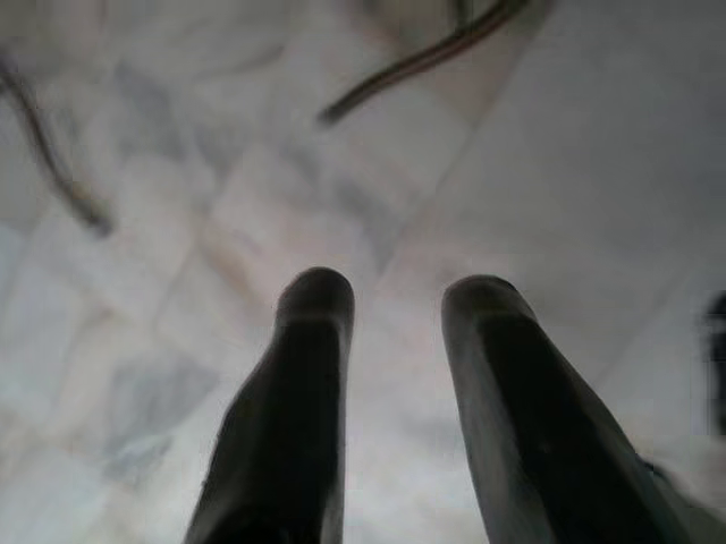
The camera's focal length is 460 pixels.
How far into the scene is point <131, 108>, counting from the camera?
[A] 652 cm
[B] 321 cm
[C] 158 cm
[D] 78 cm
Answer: [D] 78 cm
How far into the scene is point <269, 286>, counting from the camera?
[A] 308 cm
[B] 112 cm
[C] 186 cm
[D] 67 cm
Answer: [D] 67 cm
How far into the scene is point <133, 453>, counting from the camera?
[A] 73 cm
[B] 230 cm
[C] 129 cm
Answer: [A] 73 cm
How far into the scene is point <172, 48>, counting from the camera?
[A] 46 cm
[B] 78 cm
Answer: [B] 78 cm
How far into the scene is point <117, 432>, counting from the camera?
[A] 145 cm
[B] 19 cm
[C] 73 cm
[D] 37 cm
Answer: [C] 73 cm
